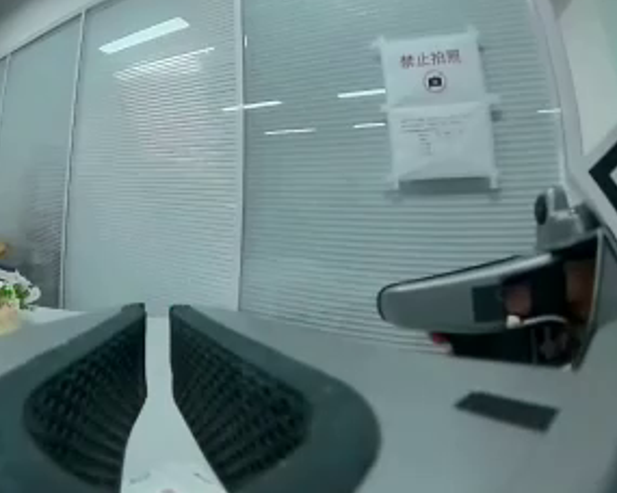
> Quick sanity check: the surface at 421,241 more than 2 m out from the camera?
No.
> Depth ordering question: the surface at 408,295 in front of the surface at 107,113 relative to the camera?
Yes.
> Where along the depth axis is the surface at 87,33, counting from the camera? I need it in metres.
1.39
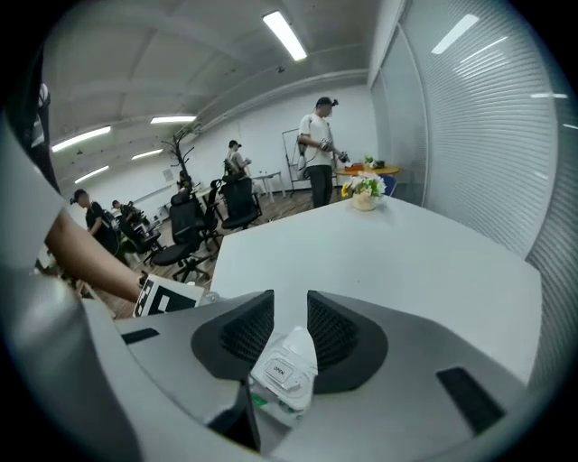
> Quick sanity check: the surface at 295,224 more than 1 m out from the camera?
No.
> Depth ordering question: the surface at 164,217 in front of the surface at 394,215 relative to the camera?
No.
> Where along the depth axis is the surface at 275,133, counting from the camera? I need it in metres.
3.62
